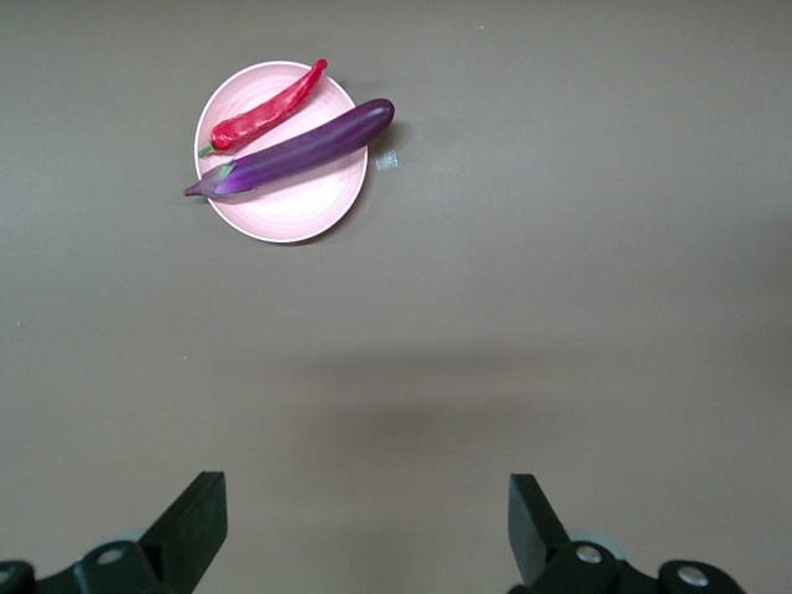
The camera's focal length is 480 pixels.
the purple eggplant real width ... 3.6 cm
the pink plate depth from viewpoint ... 55.7 cm
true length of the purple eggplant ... 22.9 cm
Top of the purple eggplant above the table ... 5.0 cm
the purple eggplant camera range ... 50.1 cm
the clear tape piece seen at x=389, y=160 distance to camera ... 54.9 cm
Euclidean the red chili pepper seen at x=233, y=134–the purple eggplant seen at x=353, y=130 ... 13.7 cm
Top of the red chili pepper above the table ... 3.4 cm
